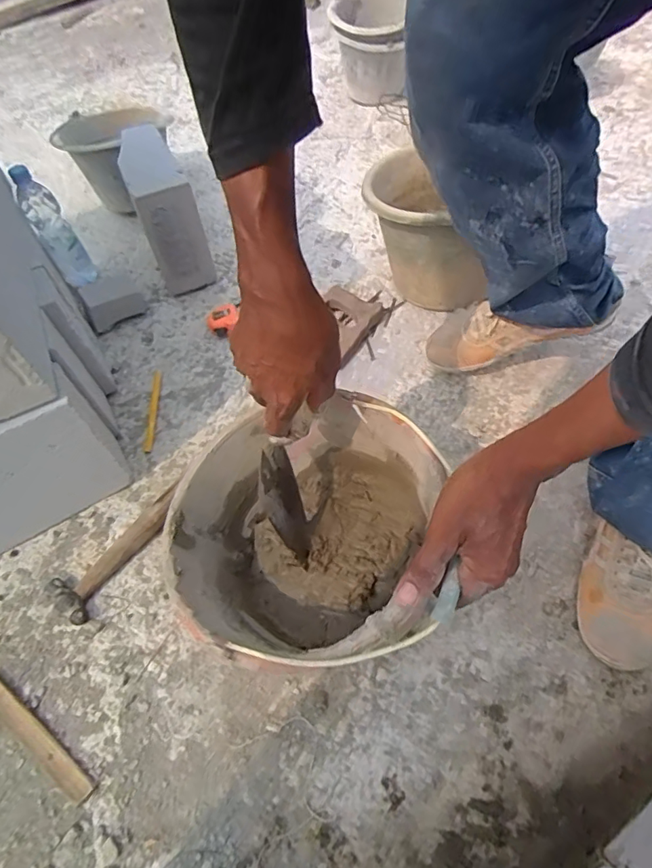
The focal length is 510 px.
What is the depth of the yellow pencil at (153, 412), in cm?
86.9
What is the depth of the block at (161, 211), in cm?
102.7
